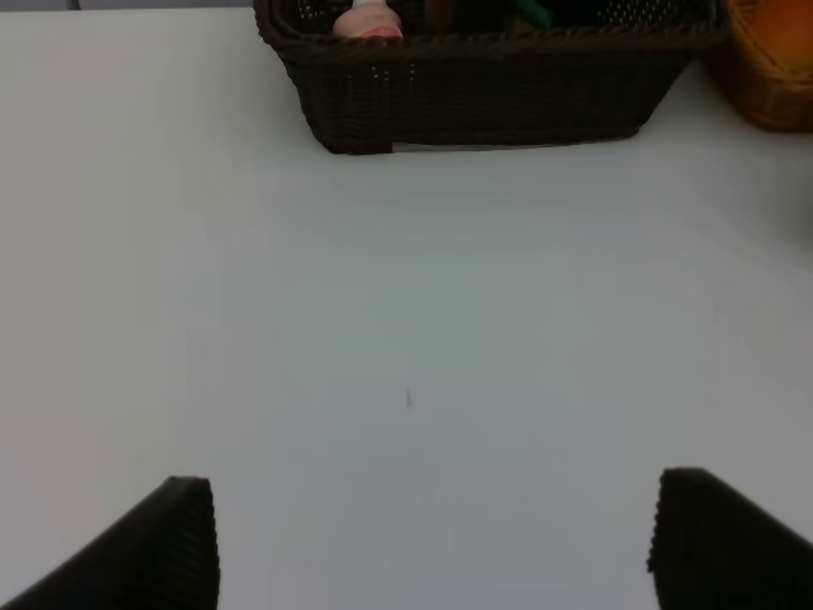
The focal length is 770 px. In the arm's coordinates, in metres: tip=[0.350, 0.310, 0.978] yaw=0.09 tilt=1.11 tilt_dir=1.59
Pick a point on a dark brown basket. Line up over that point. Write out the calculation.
Dark brown basket: at (483, 90)
Spot straight below the gripper: below the picture
Gap right in the picture: about 0.070 m
Gap up in the picture: about 0.382 m
Picture right, in the arm's axes = (cos(yaw), sin(yaw)) = (cos(0.09), sin(0.09)) = (0.996, 0.090)
Picture up, in the arm's axes = (-sin(yaw), cos(yaw)) = (-0.090, 0.996)
Move = gap right * picture right + gap up * picture up = 0.070 * (0.996, 0.090) + 0.382 * (-0.090, 0.996) = (0.035, 0.387) m
Target = tip + move = (0.350, 0.310) + (0.035, 0.387) = (0.385, 0.697) m
Length of the move = sqrt(0.035^2 + 0.387^2) = 0.389 m
Already lined up (within 0.02 m)? 0.389 >= 0.02, so no
